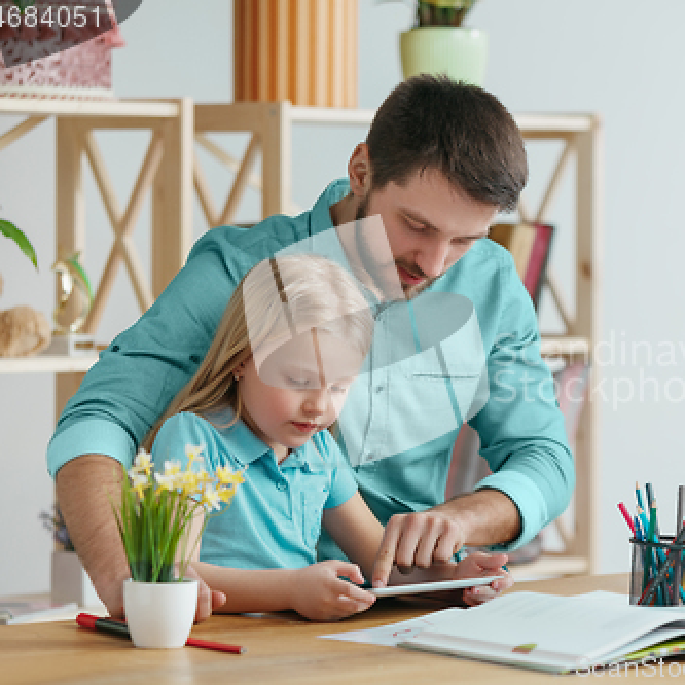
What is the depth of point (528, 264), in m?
5.409
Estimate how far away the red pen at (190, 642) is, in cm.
357.5
